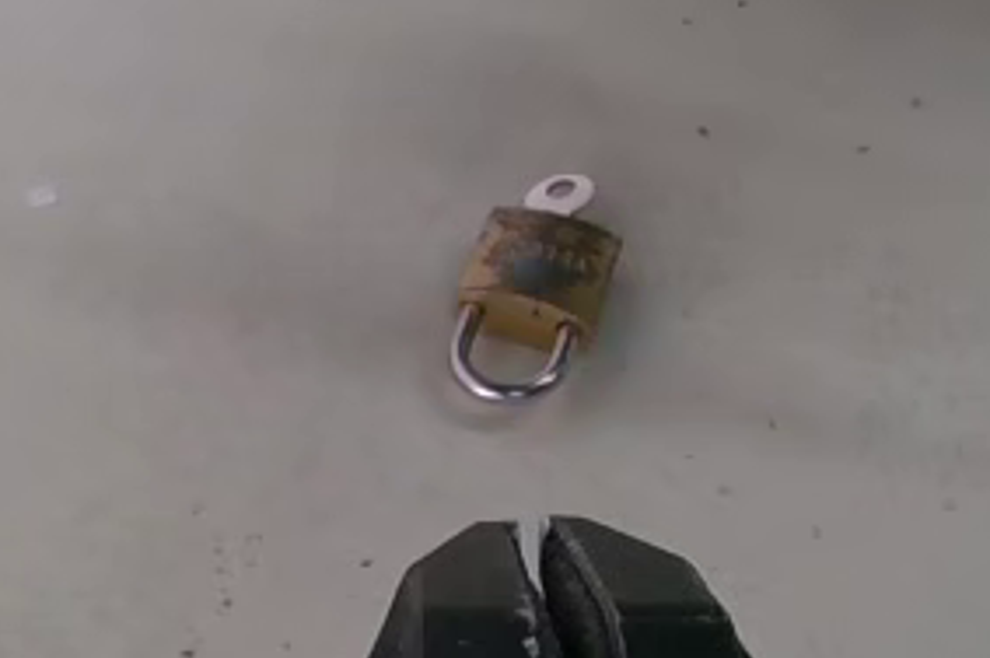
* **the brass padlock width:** 22 millimeters
